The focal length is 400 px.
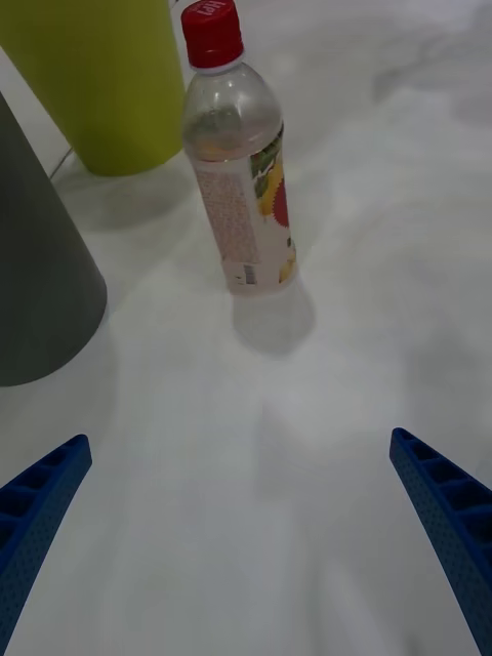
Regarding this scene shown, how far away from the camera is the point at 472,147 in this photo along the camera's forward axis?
1.384ft

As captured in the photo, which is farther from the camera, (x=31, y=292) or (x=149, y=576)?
(x=31, y=292)

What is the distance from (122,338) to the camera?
0.370 metres

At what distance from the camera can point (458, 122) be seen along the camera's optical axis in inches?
17.59

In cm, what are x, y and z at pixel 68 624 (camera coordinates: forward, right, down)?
(25.5, -11.3, 18.9)

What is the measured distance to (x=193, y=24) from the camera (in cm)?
20.6

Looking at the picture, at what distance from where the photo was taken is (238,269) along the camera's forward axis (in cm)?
33.8

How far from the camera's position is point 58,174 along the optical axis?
53.2cm

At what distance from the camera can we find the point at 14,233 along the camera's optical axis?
0.889 feet

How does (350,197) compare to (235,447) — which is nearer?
(235,447)

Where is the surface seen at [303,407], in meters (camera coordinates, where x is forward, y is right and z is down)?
(0.304, 0.045, 0.058)

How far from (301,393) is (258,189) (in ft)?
0.502

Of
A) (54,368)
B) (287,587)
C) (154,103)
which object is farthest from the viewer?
(154,103)

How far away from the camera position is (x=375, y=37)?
58.1 cm

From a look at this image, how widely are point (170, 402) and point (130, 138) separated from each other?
321 millimetres

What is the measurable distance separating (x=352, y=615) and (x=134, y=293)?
31.2cm

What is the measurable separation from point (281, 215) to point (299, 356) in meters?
0.112

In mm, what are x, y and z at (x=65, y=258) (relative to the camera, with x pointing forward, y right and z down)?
(323, -145, -57)

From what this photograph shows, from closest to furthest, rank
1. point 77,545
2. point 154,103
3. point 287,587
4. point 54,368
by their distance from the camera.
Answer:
1. point 287,587
2. point 77,545
3. point 54,368
4. point 154,103

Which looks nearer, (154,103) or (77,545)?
(77,545)

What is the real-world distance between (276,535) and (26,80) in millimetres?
499

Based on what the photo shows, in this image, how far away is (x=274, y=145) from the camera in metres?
0.253

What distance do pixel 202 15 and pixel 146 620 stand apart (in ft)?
1.142
